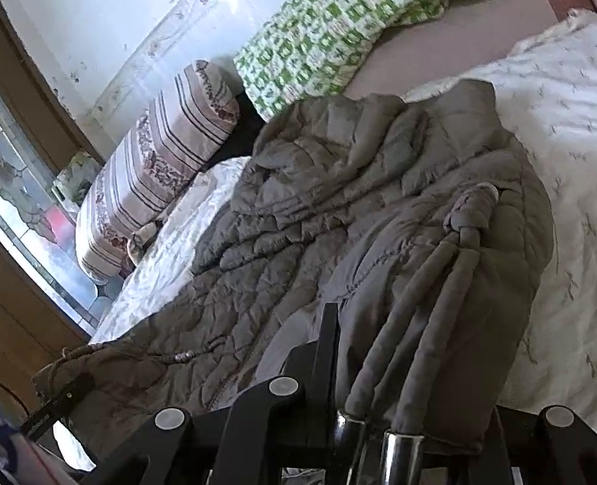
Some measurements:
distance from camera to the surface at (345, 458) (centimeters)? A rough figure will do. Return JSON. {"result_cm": 7}
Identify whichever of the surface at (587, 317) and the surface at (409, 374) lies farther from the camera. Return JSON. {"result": "surface at (587, 317)"}
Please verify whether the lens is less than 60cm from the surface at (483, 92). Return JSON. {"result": true}
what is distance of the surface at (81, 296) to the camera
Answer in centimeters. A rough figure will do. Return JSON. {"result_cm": 124}
